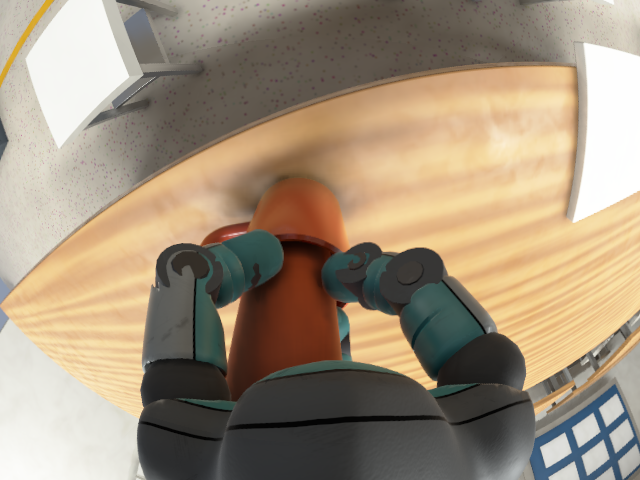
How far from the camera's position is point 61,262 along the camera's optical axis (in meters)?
0.23

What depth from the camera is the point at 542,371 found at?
1.815ft

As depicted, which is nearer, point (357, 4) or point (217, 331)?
point (217, 331)

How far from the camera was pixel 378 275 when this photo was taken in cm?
8.8

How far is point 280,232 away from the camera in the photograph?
0.12m

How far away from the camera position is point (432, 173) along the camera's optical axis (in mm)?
186

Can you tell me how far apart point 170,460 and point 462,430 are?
0.06 meters

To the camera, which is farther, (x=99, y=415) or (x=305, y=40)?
(x=99, y=415)

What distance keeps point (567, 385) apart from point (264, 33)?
2977 millimetres

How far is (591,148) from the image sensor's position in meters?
0.14

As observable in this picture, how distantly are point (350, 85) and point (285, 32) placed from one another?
1.017ft

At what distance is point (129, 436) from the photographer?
2.17 metres

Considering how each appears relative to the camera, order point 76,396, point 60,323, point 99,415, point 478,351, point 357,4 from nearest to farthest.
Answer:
1. point 478,351
2. point 60,323
3. point 357,4
4. point 76,396
5. point 99,415

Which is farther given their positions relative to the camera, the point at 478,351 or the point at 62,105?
the point at 62,105

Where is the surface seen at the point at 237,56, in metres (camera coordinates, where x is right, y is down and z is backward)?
(-0.297, -0.661, -0.736)

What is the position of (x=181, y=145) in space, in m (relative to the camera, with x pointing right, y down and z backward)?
(-0.574, -0.391, -0.917)

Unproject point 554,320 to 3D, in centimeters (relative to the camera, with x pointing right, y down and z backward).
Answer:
(47.1, 16.2, -35.0)

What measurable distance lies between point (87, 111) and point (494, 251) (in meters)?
0.83

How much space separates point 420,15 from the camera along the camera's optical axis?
0.64m

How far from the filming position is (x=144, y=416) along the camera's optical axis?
3.7 cm

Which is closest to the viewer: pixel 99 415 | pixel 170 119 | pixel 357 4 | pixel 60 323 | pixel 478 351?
pixel 478 351

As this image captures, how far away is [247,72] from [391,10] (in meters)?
0.58

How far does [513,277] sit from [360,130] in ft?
0.88
